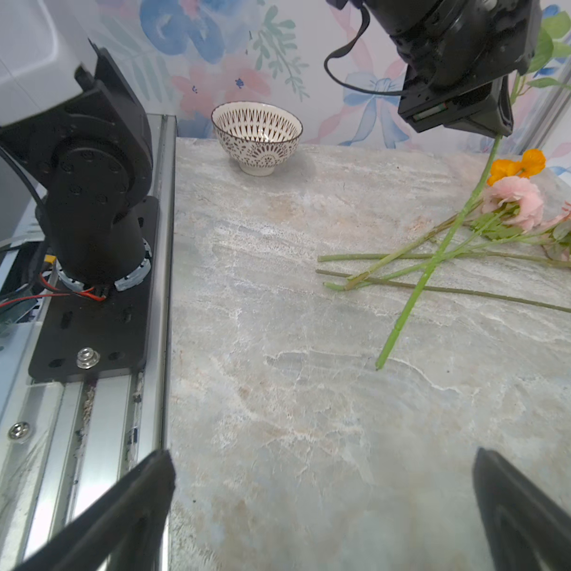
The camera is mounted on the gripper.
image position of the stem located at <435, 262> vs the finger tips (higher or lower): Higher
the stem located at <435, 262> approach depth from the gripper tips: 28.3 centimetres
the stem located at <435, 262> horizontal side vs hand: Right
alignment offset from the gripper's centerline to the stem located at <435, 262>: 13.4 centimetres to the right; 6.0 centimetres down
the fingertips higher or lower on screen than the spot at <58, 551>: Higher
